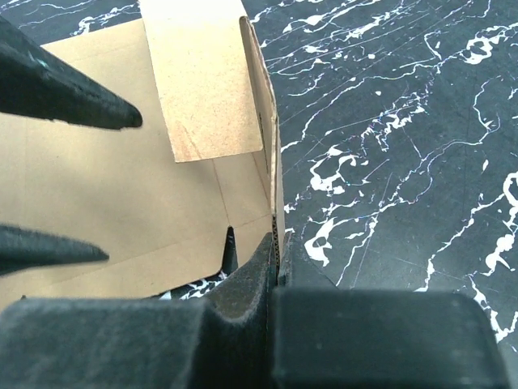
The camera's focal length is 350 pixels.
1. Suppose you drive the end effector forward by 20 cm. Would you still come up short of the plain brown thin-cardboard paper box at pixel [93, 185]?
no
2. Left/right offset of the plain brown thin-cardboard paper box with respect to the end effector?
left by 13.8 cm
